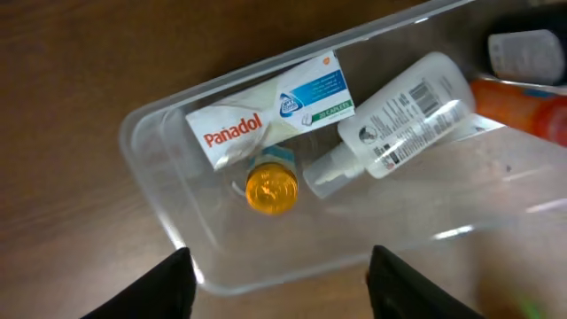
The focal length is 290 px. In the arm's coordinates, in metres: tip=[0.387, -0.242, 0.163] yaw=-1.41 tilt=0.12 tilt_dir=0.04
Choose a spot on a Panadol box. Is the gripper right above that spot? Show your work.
Panadol box: pixel (266, 111)
Where the gripper would land: (280, 135)
Gap right in the picture ≈ -0.011 m
Gap up in the picture ≈ 0.028 m
Picture right, in the arm's axes = (cos(yaw), sin(yaw)) = (cos(-1.41), sin(-1.41)) = (0.160, -0.987)
Picture up, in the arm's axes = (-sin(yaw), cos(yaw)) = (0.987, 0.160)
Move = gap right * picture right + gap up * picture up = -0.011 * (0.160, -0.987) + 0.028 * (0.987, 0.160) = (0.026, 0.015) m
Target = tip + move = (0.387, -0.242) + (0.026, 0.015) = (0.413, -0.227) m
Length of the move = sqrt(0.026^2 + 0.015^2) = 0.030 m
Lined up (within 0.02 m)? 0.030 >= 0.02, so no
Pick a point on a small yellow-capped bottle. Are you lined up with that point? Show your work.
Small yellow-capped bottle: pixel (270, 188)
Where the gripper would land: (280, 135)
Gap right in the picture ≈ -0.007 m
Gap up in the picture ≈ -0.026 m
Picture right, in the arm's axes = (cos(yaw), sin(yaw)) = (cos(-1.41), sin(-1.41)) = (0.160, -0.987)
Picture up, in the arm's axes = (-sin(yaw), cos(yaw)) = (0.987, 0.160)
Move = gap right * picture right + gap up * picture up = -0.007 * (0.160, -0.987) + (-0.026) * (0.987, 0.160) = (-0.027, 0.003) m
Target = tip + move = (0.387, -0.242) + (-0.027, 0.003) = (0.360, -0.239) m
Length of the move = sqrt((-0.027)^2 + 0.003^2) = 0.027 m
Lined up (within 0.02 m)? 0.027 >= 0.02, so no
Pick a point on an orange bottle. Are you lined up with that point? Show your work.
Orange bottle: pixel (523, 97)
Where the gripper would land: (280, 135)
Gap right in the picture ≈ 0.159 m
Gap up in the picture ≈ 0.043 m
Picture right, in the arm's axes = (cos(yaw), sin(yaw)) = (cos(-1.41), sin(-1.41)) = (0.160, -0.987)
Picture up, in the arm's axes = (-sin(yaw), cos(yaw)) = (0.987, 0.160)
Move = gap right * picture right + gap up * picture up = 0.159 * (0.160, -0.987) + 0.043 * (0.987, 0.160) = (0.068, -0.150) m
Target = tip + move = (0.387, -0.242) + (0.068, -0.150) = (0.455, -0.392) m
Length of the move = sqrt(0.068^2 + (-0.150)^2) = 0.165 m
Lined up (within 0.02 m)? 0.165 >= 0.02, so no
